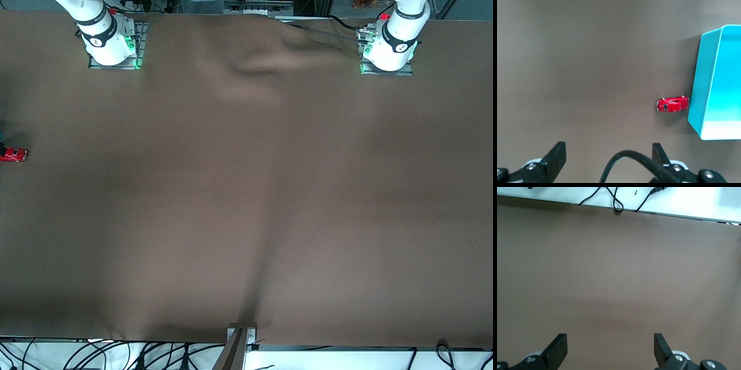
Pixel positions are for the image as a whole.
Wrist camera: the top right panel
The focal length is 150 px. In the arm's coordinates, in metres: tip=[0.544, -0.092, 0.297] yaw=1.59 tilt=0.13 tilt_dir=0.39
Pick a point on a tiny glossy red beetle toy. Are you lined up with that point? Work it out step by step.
Tiny glossy red beetle toy: at (672, 105)
Spot straight below the gripper: (611, 91)
Offset right in the image ≈ 0.161 m
Offset up in the image ≈ -0.027 m
Image right, in the arm's axes = (cos(yaw), sin(yaw)) = (cos(1.59), sin(1.59)) = (-0.019, 1.000)
Image up, in the arm's axes = (-sin(yaw), cos(yaw)) = (-1.000, -0.019)
Move = offset right × image right + offset up × image up = 0.161 × (-0.019, 1.000) + (-0.027) × (-1.000, -0.019) = (0.024, 0.162) m
Goal = tip + move = (0.544, -0.092) + (0.024, 0.162) = (0.568, 0.070) m
Distance to move = √(0.024² + 0.162²) = 0.164 m
Lined up (within 0.02 m)? 0.164 ≥ 0.02, so no
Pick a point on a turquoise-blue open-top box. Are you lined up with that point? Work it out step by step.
Turquoise-blue open-top box: at (705, 86)
Spot straight below the gripper: (611, 91)
Offset right in the image ≈ 0.226 m
Offset up in the image ≈ 0.027 m
Image right, in the arm's axes = (cos(yaw), sin(yaw)) = (cos(1.59), sin(1.59)) = (-0.019, 1.000)
Image up, in the arm's axes = (-sin(yaw), cos(yaw)) = (-1.000, -0.019)
Move = offset right × image right + offset up × image up = 0.226 × (-0.019, 1.000) + 0.027 × (-1.000, -0.019) = (-0.031, 0.225) m
Goal = tip + move = (0.544, -0.092) + (-0.031, 0.225) = (0.513, 0.133) m
Distance to move = √((-0.031)² + 0.225²) = 0.227 m
Lined up (within 0.02 m)? 0.227 ≥ 0.02, so no
